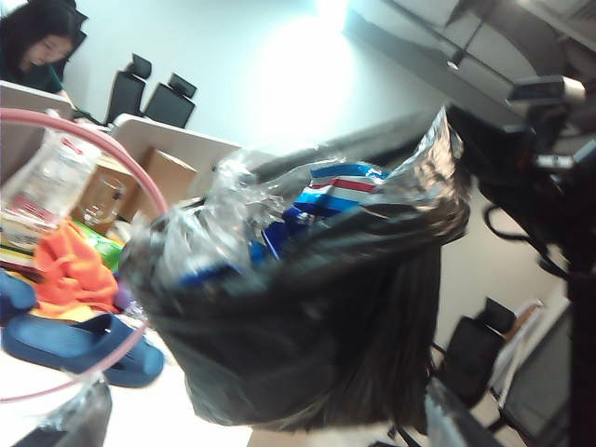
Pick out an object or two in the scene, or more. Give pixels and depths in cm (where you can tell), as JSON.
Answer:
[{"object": "orange cloth", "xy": [70, 265], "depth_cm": 84.7}, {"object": "dark blue slipper", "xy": [75, 345], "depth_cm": 74.1}, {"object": "black garbage bag", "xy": [317, 326]}]

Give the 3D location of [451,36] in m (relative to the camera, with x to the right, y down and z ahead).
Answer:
(1.321, -1.712, 3.869)

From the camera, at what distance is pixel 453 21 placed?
3674mm

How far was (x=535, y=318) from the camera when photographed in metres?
5.03

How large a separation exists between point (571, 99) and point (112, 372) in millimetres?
786

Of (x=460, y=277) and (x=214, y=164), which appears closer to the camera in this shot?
(x=214, y=164)

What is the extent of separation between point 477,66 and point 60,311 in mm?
4230

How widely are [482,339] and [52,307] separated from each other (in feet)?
7.76

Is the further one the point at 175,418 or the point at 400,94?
the point at 400,94

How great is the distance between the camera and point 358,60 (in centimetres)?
485.0

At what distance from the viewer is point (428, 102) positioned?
16.113 feet

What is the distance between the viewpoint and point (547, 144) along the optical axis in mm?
416

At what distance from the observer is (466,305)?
512.0 centimetres

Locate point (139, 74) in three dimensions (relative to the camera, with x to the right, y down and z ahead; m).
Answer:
(-1.324, -1.198, 3.375)

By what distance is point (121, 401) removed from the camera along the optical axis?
73.2cm

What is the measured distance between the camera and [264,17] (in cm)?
479.0

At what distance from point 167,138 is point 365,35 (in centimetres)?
404.5

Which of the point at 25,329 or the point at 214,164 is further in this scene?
the point at 214,164
